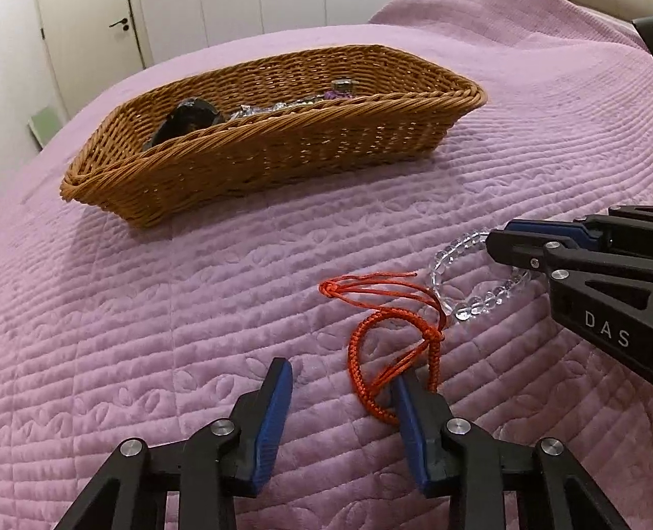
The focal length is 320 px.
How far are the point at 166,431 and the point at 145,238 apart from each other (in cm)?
13.0

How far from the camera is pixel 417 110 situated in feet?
0.52

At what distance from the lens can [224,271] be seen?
159mm

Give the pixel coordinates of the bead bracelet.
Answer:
(458,288)

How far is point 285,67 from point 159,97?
0.13 meters

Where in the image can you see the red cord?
(392, 335)

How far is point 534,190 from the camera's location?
19.4cm

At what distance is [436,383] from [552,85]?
0.59 m

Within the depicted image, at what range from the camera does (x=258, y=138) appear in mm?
149

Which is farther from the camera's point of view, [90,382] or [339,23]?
[339,23]

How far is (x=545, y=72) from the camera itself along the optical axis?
442mm

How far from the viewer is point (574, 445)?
81mm

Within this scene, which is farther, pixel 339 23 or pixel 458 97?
pixel 339 23

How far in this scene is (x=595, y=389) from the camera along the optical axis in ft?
0.31

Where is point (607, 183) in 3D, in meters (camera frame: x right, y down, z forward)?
(0.266, -0.085, 0.206)

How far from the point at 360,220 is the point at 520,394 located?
0.12m

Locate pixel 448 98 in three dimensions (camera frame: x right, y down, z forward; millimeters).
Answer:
(71, -101, 161)

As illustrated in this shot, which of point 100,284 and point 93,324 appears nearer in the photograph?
point 93,324

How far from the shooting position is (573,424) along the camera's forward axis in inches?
3.44
